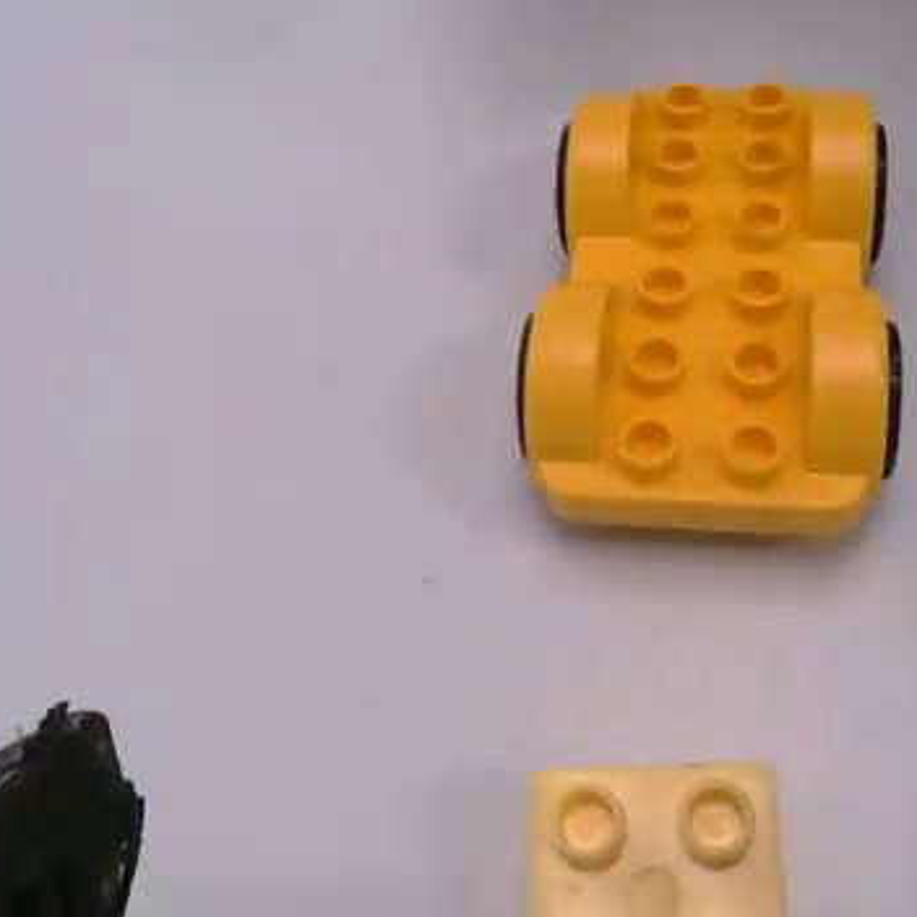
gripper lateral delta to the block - 0.5cm to the right
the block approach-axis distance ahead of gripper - 1.3cm
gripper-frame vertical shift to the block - 3.3cm down
